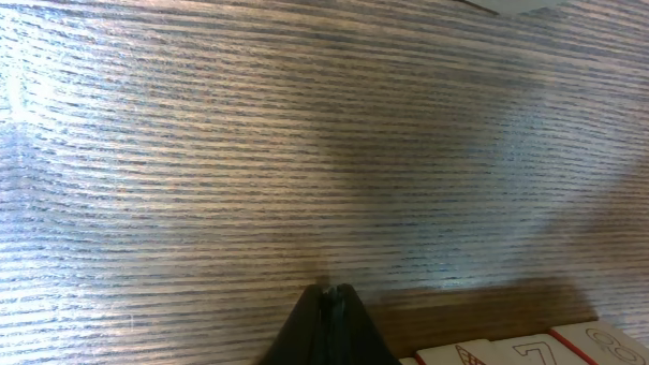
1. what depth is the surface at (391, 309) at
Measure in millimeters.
Roughly 113 millimeters.
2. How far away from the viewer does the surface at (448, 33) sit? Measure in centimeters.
9.3 centimeters or so.
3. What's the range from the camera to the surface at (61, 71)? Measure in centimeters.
The depth is 7.2 centimeters.
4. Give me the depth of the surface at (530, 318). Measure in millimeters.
I'd estimate 133 millimeters.
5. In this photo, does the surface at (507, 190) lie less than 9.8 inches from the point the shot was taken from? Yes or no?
yes
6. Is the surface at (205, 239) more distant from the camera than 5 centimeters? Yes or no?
yes
